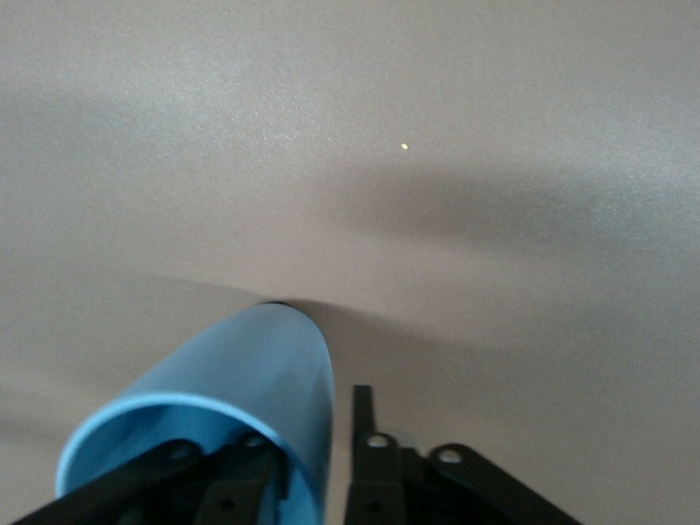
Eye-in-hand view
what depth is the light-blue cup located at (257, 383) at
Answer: 12.4 centimeters
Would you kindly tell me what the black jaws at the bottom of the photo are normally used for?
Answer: Gripping and holding objects.
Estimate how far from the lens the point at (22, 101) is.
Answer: 19.7 centimeters
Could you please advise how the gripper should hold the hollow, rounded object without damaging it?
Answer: Pinch its wall gently.
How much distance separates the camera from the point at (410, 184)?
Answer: 19.4 centimeters
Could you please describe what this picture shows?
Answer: A black gripper has one finger inside a smooth, light-blue, cup-like object and the other outside it, against a plain greyish surface with soft shadows.
